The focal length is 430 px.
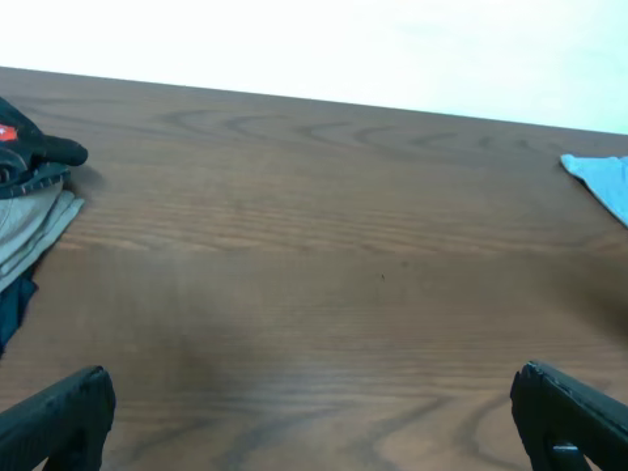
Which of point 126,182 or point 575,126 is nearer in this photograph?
point 126,182

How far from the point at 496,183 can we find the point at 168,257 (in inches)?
19.99

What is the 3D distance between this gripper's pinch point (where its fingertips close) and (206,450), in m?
0.28

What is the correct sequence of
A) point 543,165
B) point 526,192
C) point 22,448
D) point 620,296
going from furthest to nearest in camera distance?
point 543,165 → point 526,192 → point 620,296 → point 22,448

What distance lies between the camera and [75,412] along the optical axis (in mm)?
81

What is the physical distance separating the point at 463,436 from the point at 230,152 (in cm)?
44.0

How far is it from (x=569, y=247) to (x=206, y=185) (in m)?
0.51

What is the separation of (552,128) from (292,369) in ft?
2.50

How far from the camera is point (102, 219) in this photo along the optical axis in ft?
1.52

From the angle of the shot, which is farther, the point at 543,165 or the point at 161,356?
the point at 543,165

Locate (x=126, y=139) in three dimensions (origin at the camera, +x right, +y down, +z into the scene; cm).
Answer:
(-25.0, -12.8, 56.4)

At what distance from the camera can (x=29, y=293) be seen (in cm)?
37.9

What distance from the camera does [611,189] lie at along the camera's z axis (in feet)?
2.33

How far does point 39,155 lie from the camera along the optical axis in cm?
37.8

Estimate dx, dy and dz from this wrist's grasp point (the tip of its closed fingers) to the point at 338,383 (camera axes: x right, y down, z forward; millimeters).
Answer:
(23, 102, 294)

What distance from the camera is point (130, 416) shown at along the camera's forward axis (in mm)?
334

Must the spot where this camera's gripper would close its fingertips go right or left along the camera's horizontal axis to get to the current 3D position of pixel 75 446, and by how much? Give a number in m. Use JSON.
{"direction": "left", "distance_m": 0.046}

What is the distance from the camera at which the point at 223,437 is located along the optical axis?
0.34m

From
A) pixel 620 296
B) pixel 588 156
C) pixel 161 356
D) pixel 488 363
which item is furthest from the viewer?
pixel 588 156

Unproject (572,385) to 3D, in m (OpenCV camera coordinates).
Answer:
(0.047, 0.027, 0.077)

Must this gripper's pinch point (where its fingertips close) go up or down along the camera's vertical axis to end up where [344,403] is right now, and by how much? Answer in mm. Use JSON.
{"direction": "down", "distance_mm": 116}

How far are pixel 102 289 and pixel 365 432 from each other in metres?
0.28

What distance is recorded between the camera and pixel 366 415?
1.227 ft

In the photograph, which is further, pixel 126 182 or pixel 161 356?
pixel 126 182

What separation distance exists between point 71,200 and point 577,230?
0.68m

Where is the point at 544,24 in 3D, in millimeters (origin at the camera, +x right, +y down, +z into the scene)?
(379, -347, 691)

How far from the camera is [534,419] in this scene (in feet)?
0.28
